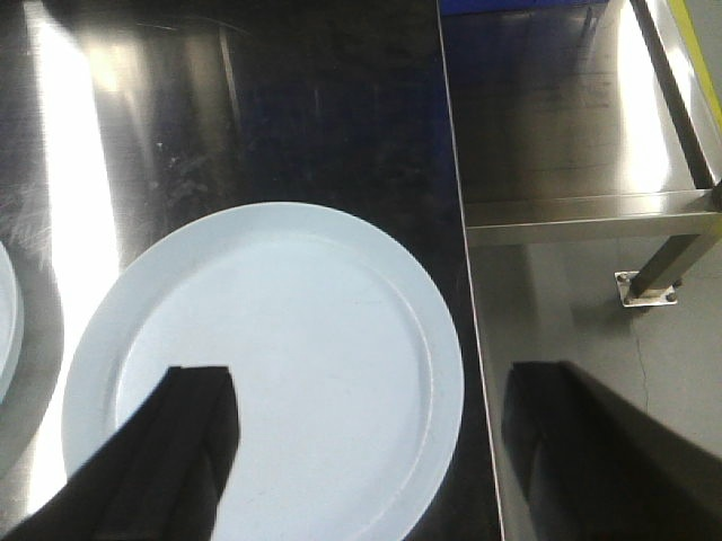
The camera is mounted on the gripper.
From the lens, point <616, 466> is about 82 millimeters away.
From the lens, point <692, 138> is about 784 millimeters away.
From the lens, point <342, 356> is about 277 millimeters away.
From the lens, point <386, 450> is about 255 millimeters away.
From the lens, point <251, 143> is about 352 millimeters away.
From the lens, point <191, 303> is about 296 millimeters away.
The distance of point <191, 303> from point <386, 450> is about 126 millimeters.
